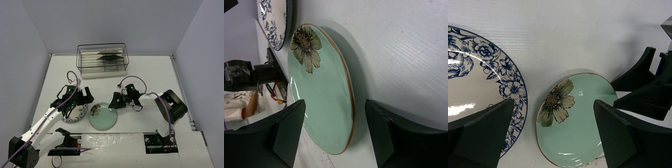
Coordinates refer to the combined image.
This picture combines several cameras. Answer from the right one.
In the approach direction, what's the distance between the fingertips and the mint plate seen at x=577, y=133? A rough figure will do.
1 inch along the approach axis.

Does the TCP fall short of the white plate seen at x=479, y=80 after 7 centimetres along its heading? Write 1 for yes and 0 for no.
0

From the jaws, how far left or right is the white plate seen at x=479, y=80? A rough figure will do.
4 inches to the left, more or less.

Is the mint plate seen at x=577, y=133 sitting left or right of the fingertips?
I'm going with right.

